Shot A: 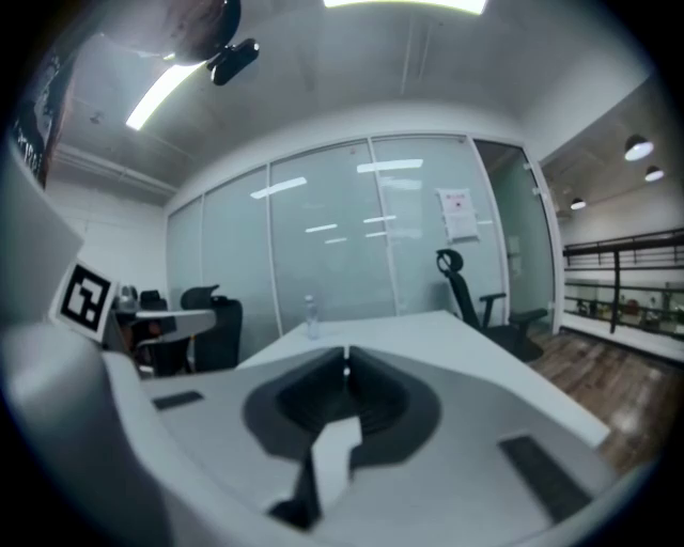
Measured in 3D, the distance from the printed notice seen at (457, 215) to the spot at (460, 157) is sixty-six centimetres.
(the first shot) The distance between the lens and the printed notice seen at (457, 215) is one hundred twenty centimetres.
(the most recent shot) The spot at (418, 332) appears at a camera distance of seventy centimetres.
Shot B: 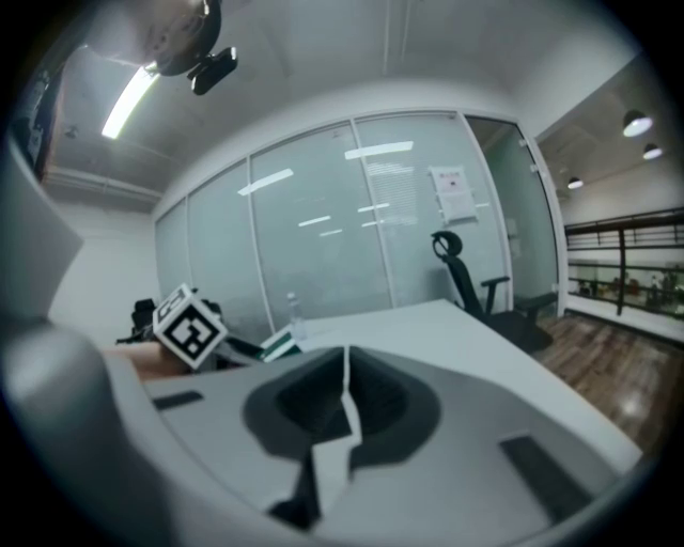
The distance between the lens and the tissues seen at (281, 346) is twenty-five centimetres.
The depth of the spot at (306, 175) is one hundred twenty-five centimetres.
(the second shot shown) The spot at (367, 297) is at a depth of one hundred twenty-two centimetres.
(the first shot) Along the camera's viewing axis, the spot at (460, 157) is one hundred nineteen centimetres out.
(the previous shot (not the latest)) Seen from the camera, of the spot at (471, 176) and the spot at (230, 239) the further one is the spot at (230, 239).
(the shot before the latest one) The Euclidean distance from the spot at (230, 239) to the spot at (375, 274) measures one hundred sixty centimetres.
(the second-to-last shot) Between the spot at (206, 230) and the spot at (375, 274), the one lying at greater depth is the spot at (206, 230).
